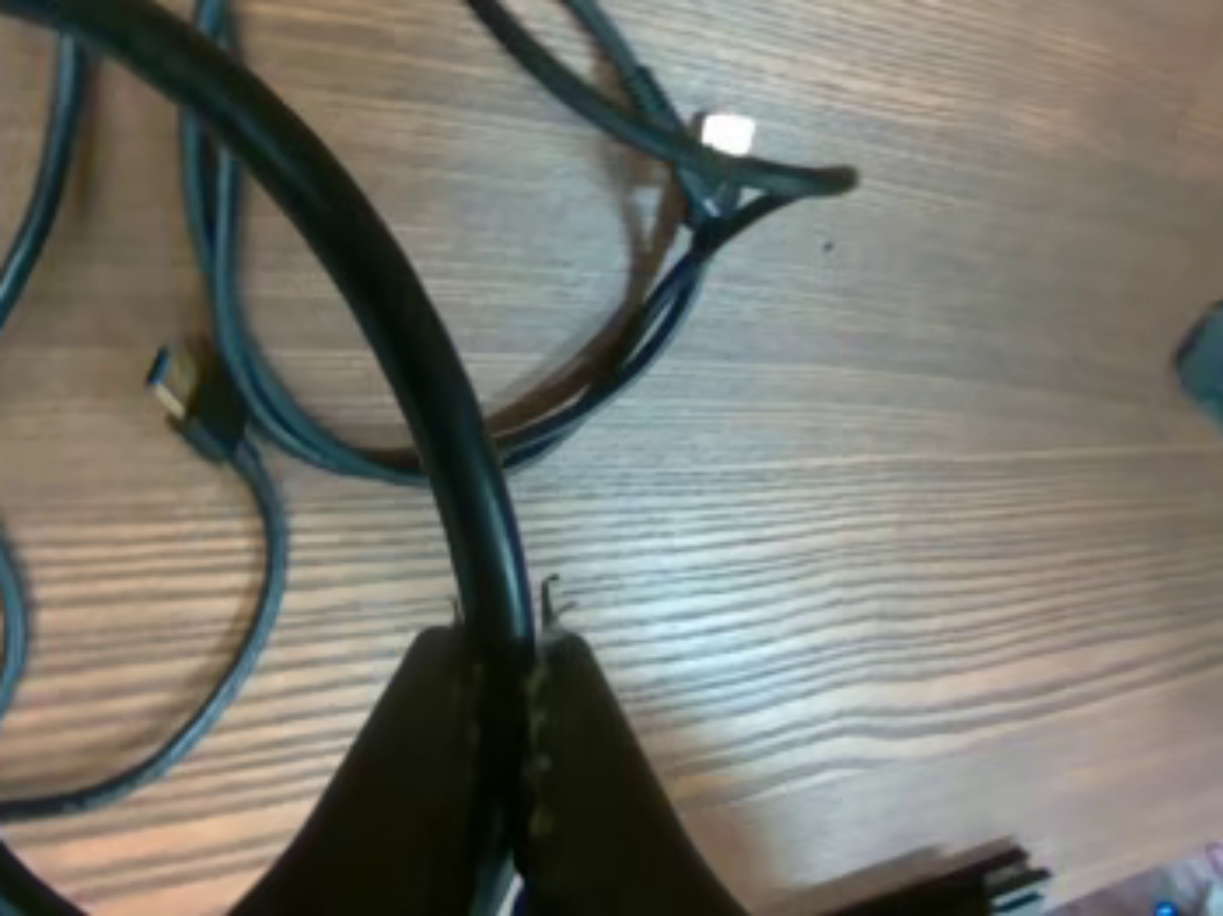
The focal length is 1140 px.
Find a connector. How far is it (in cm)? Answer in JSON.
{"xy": [200, 396], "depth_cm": 26.8}
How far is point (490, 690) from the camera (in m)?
0.09
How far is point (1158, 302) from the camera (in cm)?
45.8
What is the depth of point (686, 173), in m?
0.31
